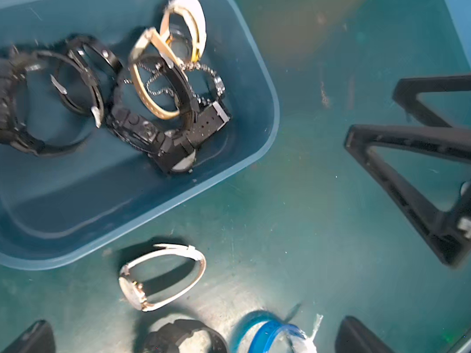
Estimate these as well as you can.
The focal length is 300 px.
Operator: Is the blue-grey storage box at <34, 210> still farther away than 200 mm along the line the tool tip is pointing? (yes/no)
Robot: no
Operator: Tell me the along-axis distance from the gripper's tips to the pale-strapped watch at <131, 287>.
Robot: about 10 cm
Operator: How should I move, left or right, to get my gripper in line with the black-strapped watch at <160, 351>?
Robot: left
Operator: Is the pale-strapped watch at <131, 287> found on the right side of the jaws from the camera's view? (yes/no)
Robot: no
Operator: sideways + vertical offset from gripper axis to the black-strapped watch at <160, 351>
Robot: 2 cm left / 13 cm down
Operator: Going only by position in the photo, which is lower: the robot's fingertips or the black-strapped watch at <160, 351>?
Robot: the black-strapped watch at <160, 351>
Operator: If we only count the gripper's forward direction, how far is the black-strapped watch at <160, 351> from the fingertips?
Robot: about 7 cm
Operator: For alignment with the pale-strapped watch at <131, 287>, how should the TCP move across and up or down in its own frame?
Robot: 5 cm left / 11 cm down
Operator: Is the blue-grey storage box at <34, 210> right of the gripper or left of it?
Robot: left
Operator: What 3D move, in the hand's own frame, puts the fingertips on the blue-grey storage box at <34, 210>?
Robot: 12 cm left / 6 cm down / 12 cm forward
